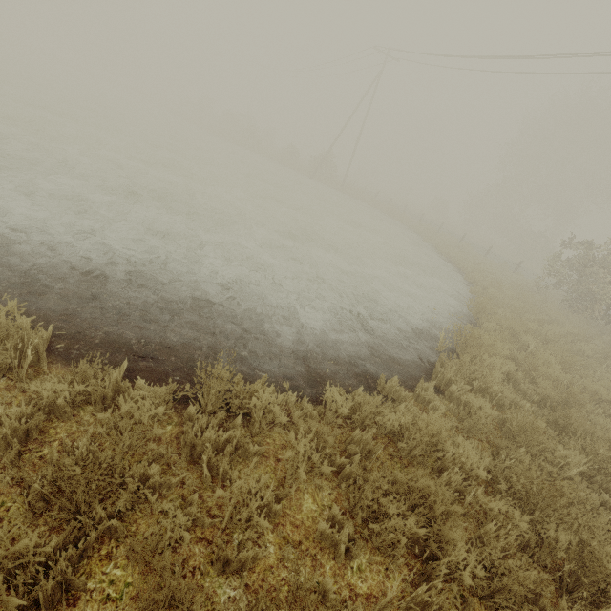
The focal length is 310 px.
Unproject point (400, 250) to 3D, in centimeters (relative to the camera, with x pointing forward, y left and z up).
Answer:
(1628, -506, 293)

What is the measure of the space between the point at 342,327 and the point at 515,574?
427 centimetres

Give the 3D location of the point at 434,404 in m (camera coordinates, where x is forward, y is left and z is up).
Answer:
(4.66, -1.97, -1.51)

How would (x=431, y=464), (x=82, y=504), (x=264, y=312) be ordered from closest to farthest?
(x=82, y=504) → (x=431, y=464) → (x=264, y=312)

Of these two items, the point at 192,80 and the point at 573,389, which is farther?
the point at 192,80

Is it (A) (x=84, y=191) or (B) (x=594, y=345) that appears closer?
(A) (x=84, y=191)

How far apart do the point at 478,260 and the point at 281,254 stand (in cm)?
1573

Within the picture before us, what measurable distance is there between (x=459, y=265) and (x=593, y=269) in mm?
5656

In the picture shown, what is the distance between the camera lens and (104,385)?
111 inches

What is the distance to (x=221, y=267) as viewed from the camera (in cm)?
679

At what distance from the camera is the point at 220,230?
9.03 m

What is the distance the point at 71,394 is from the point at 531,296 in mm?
16232

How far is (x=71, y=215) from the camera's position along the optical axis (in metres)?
6.45

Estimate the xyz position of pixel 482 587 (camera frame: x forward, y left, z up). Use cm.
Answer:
(270, -157, -249)

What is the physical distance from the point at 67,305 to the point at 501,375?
7223mm

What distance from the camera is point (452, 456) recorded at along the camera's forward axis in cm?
383

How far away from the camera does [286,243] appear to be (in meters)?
10.3

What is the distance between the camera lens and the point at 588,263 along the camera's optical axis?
14.4 meters

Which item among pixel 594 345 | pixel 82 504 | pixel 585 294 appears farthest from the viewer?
pixel 585 294

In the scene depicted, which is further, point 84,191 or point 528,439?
point 84,191
